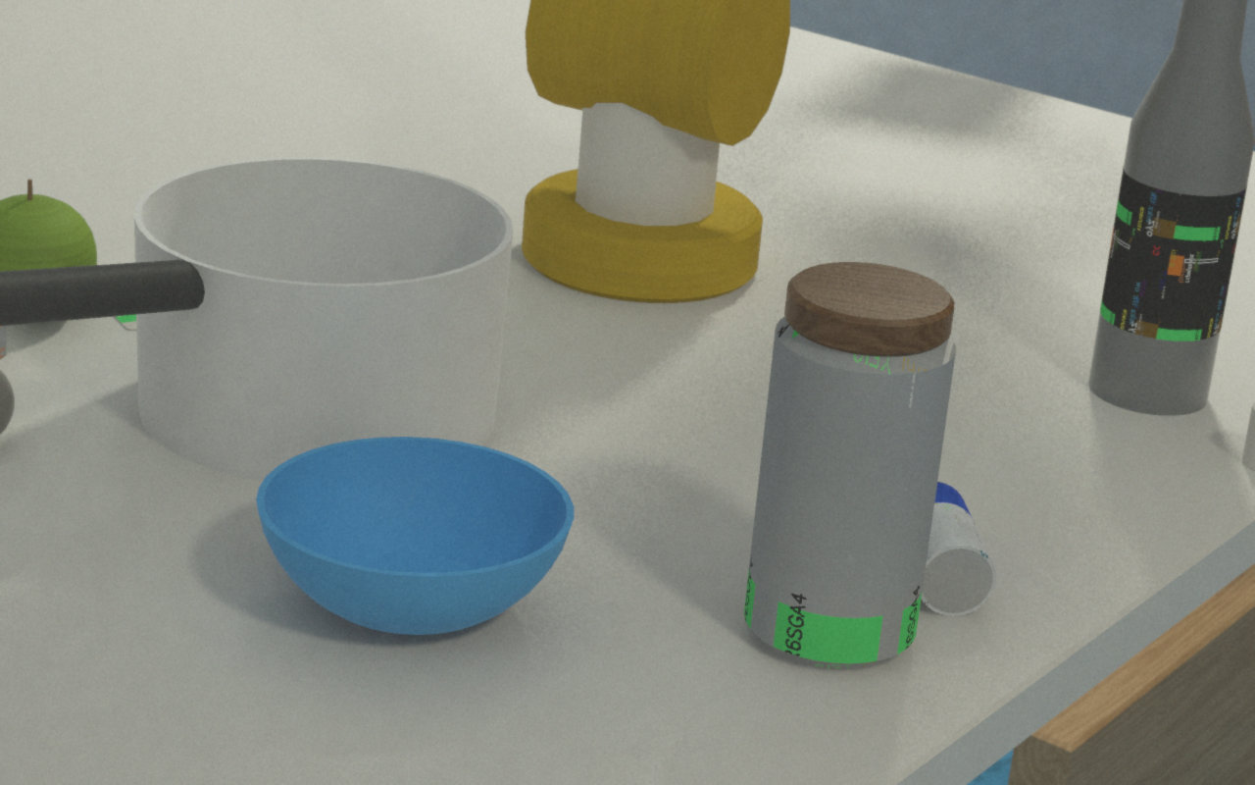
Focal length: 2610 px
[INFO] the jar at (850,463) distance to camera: 1.0m
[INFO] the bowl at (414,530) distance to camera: 1.1m
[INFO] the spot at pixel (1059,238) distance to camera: 1.5m
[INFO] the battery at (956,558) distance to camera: 1.1m
